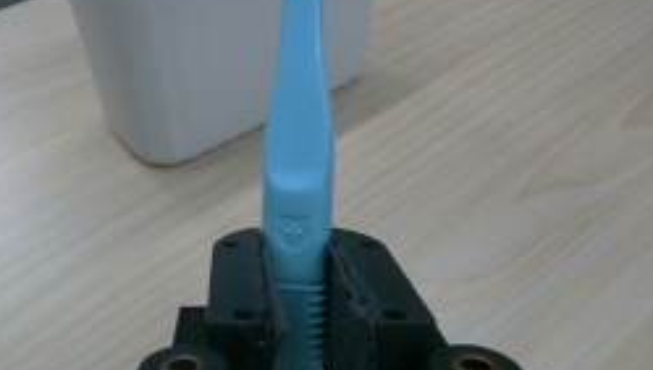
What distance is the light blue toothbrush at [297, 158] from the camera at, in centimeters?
9.4 centimeters
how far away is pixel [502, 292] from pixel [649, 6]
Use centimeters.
26.6 centimeters
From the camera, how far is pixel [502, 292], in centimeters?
23.8 centimeters
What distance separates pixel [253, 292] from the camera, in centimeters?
8.1 centimeters
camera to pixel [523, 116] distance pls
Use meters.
0.322 meters
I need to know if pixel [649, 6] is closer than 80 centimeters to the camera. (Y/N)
Y
